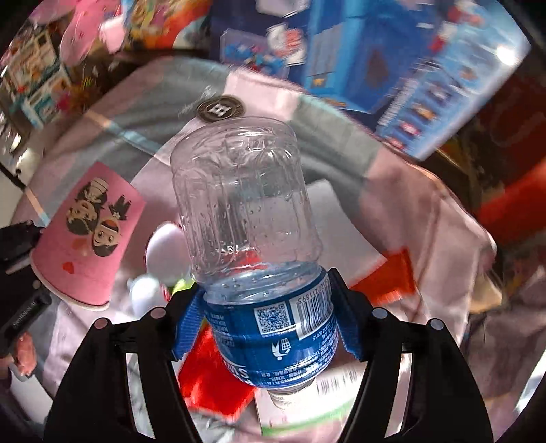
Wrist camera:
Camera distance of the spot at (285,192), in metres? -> The camera is 0.090 m from the spot at (285,192).
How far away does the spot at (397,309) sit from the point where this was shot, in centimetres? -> About 22.6 cm from the camera.
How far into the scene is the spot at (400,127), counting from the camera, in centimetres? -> I'd estimate 24.2 cm.
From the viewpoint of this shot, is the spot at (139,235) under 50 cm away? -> Yes
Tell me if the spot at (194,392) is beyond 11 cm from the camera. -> Yes
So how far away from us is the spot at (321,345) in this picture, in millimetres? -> Roughly 81 mm.
